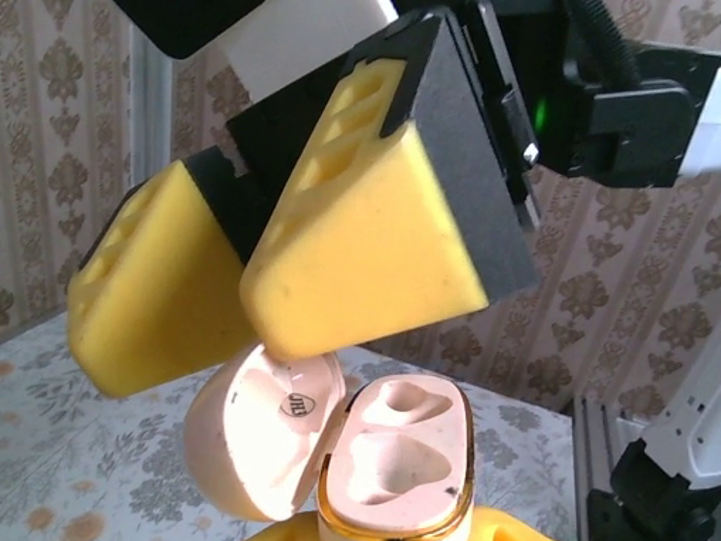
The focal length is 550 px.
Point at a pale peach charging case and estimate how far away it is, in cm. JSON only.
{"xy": [273, 429], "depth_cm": 8.1}
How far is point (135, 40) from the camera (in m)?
0.755
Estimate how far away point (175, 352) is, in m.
0.129
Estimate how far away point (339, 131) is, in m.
0.102
